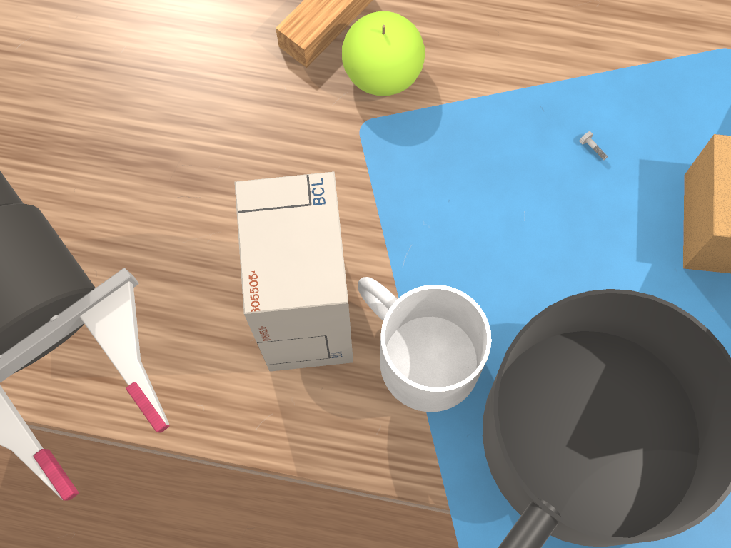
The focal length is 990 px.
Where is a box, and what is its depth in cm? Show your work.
Position in the image: (294, 270)
Edge pixels: (241, 277), (344, 267)
Size in the image = √((344 - 241)² + (277 - 267)²) = 103 px
Actual size ≈ 6.4 cm
Depth = focal length × actual size / size in the image = 990 × 6.4 / 103 = 61.5 cm
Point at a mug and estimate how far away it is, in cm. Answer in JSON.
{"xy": [429, 343], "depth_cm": 76.8}
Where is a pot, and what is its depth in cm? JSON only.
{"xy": [610, 422], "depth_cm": 74.8}
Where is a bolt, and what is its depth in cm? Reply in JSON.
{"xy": [592, 144], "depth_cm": 81.6}
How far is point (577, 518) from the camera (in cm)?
72.6
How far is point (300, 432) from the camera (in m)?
0.751
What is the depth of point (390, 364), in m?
0.689
